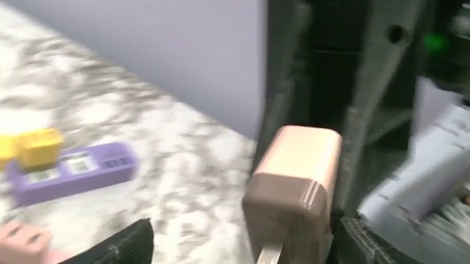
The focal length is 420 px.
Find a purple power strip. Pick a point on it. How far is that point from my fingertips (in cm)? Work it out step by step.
Where the fingertips would meet: pixel (245, 227), depth ≈ 14.9 cm
Purple power strip: pixel (95, 166), depth ≈ 53.8 cm
Ahead = object depth − fingertip depth = 53.8 − 14.9 = 38.9 cm
Right of the fingertips ≈ -21.3 cm
Down from the fingertips ≈ -3.1 cm
Total distance = √(ahead² + right² + down²) = √(38.9² + (-21.3)² + (-3.1)²) = 44.5 cm
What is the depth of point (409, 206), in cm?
85.4
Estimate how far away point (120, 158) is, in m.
0.57
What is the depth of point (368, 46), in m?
0.17
